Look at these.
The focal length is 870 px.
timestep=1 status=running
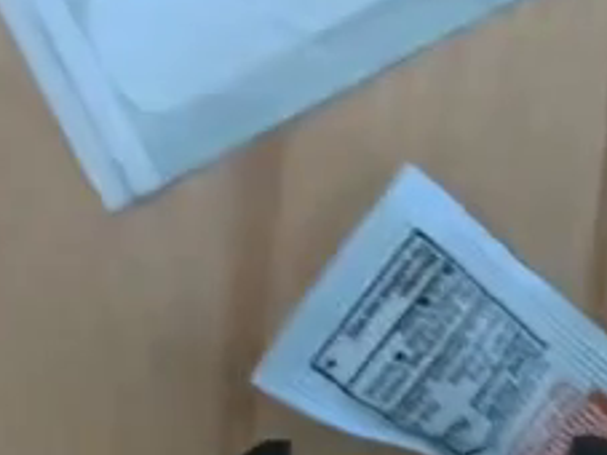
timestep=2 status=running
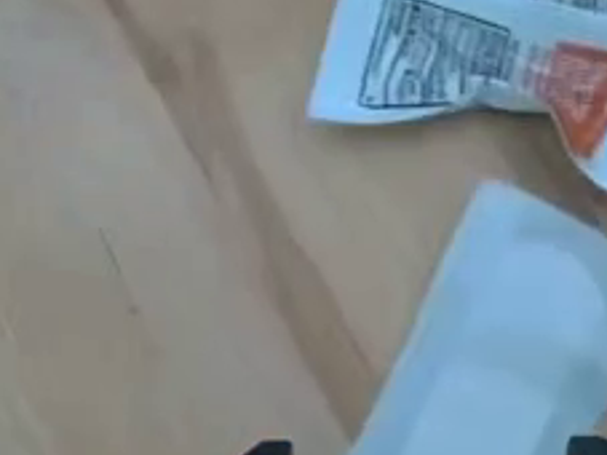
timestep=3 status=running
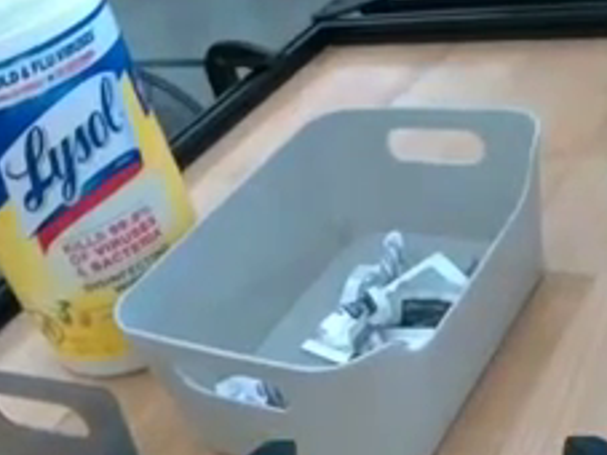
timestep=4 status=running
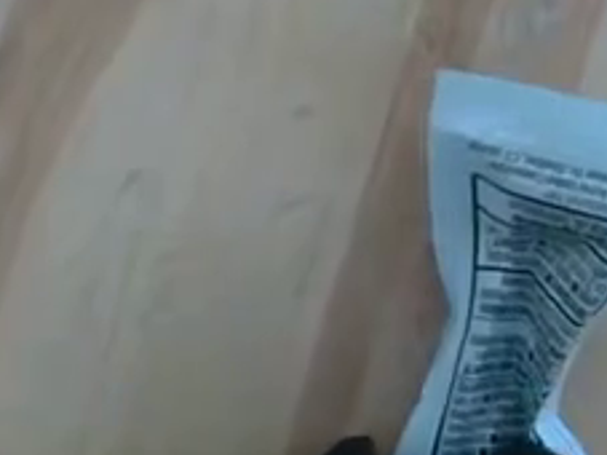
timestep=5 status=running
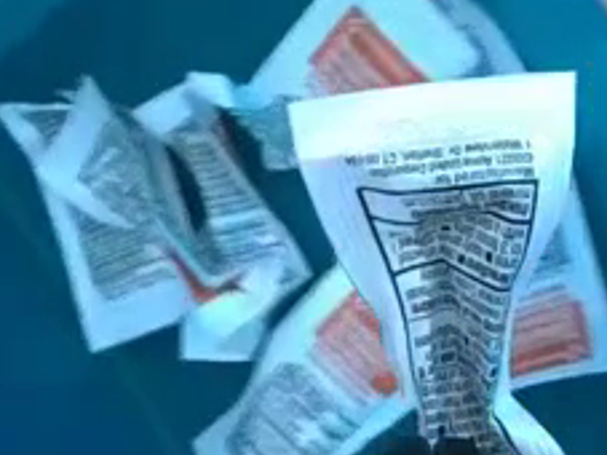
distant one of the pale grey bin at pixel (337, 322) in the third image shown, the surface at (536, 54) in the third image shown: the surface at (536, 54) in the third image shown
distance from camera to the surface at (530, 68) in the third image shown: 0.659 metres
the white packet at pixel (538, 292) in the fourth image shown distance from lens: 0.092 metres
